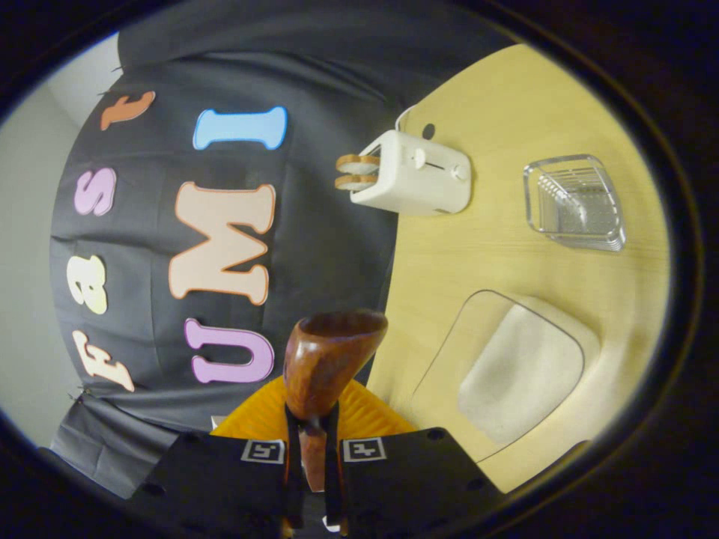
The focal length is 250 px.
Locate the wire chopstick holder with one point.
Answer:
[574,202]

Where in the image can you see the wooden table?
(491, 82)

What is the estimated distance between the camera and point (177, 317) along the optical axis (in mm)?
561

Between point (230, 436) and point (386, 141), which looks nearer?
point (230, 436)

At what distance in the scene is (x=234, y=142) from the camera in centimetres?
54.4

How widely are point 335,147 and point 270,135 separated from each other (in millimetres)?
197

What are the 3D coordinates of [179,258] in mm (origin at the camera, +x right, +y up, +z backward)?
(-509, 40, -544)

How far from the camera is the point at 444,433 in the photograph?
6.4cm

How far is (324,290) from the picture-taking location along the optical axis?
698 mm

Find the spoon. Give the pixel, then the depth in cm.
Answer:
(323, 363), 7.6 cm

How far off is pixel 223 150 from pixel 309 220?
0.366 m

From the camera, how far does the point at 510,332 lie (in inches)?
10.00

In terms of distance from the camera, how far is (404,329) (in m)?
0.541

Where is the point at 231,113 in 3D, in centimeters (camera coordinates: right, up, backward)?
(-36.4, 57.0, -51.4)

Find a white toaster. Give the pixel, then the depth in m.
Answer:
(413,174), 0.326 m

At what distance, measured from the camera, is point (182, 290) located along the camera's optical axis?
21.90 inches

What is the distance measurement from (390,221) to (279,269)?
0.370 m

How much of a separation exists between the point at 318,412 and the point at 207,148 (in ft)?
2.562

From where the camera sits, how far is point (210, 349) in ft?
1.979

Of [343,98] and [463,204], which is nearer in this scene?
[463,204]

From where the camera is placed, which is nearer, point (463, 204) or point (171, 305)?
point (463, 204)
